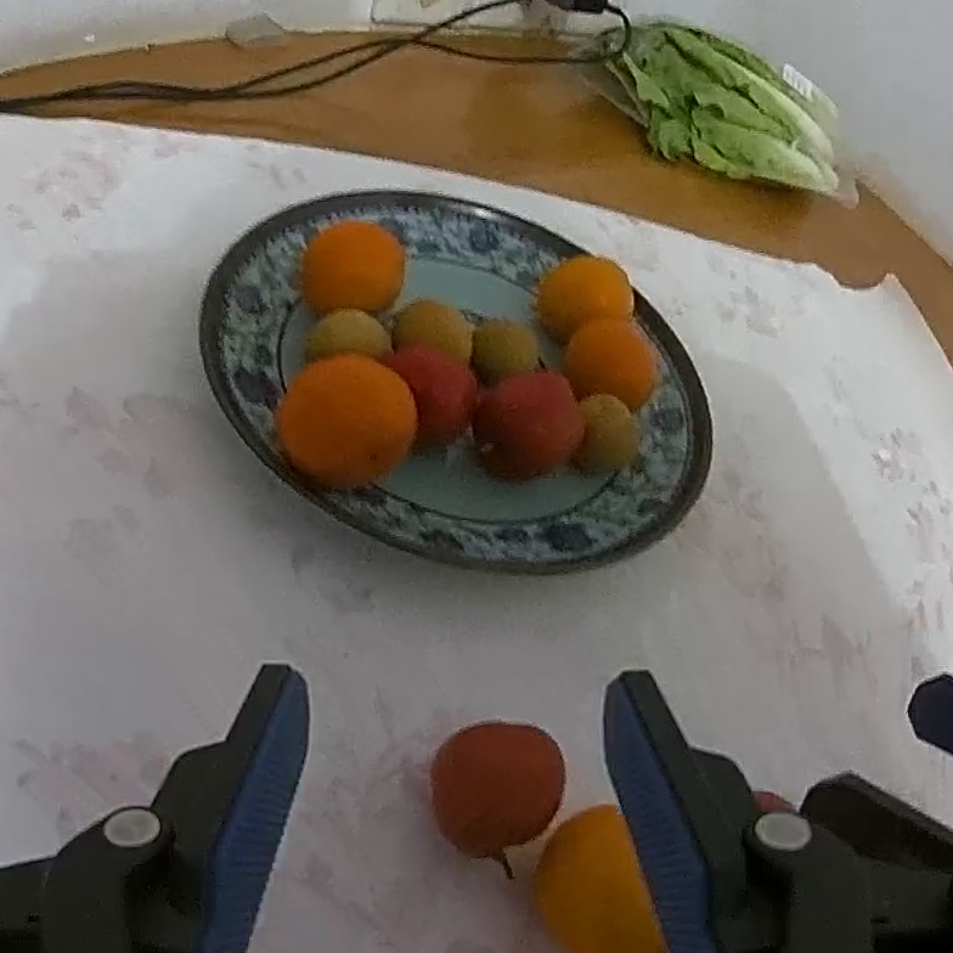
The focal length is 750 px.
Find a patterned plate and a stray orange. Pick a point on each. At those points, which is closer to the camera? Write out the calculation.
Patterned plate: at (478, 258), depth ≈ 29.3 cm
Stray orange: at (343, 412), depth ≈ 18.3 cm
Depths: 18.3 < 29.3
Closer to the camera: stray orange
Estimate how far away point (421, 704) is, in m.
0.183
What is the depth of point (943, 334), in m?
0.453
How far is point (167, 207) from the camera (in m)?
0.276
